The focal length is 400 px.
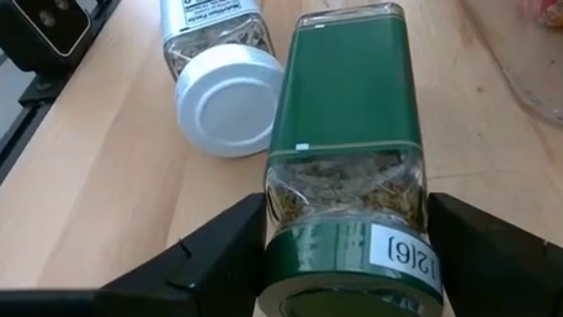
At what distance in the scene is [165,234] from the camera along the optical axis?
0.139 metres

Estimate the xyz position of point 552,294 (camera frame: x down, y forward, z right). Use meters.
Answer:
(0.020, 0.057, 0.040)

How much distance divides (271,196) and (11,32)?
0.202 m

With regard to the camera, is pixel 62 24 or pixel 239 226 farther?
pixel 62 24

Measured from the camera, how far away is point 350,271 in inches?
3.02

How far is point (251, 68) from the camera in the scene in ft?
0.433

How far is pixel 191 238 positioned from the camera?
78mm

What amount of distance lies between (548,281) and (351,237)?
3.4 centimetres

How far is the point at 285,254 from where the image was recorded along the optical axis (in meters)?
0.085

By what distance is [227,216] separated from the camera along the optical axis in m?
0.090

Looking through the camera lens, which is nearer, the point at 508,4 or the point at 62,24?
the point at 508,4

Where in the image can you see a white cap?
(229, 101)

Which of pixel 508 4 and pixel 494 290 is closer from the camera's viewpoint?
pixel 494 290

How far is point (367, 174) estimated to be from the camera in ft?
0.298

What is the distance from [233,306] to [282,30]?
148 millimetres

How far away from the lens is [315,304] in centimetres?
8.9

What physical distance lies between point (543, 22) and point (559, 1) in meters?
0.011

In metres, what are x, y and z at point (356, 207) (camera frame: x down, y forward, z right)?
(0.011, 0.089, 0.017)
